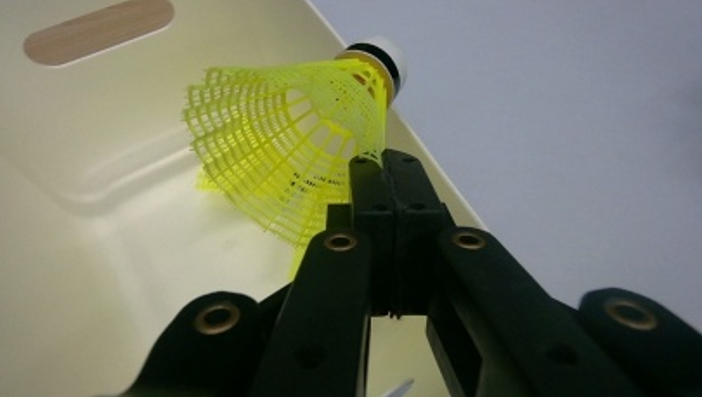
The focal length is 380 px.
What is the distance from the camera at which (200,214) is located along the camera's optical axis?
0.283 m

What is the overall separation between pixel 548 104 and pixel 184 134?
0.331 meters

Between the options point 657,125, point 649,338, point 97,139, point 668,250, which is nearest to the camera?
point 649,338

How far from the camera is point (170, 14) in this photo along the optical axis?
239 millimetres

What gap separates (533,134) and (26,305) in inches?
16.14

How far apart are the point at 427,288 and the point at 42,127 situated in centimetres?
27.3

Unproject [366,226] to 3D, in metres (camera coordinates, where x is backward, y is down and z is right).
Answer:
(-0.085, 0.006, 0.004)

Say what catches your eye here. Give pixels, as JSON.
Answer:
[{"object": "yellow shuttlecock", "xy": [283, 134]}]

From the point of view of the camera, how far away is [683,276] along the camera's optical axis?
0.978 feet

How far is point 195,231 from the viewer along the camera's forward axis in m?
0.278

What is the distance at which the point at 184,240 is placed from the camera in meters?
0.275

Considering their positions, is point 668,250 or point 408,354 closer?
point 408,354

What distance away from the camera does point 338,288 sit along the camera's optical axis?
0.213 feet

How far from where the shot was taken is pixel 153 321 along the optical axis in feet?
0.826

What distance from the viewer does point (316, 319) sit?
5.8 centimetres

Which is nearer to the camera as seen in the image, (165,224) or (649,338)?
(649,338)

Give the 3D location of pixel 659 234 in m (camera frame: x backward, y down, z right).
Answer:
(-0.311, 0.031, 0.260)

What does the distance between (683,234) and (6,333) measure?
20.03 inches
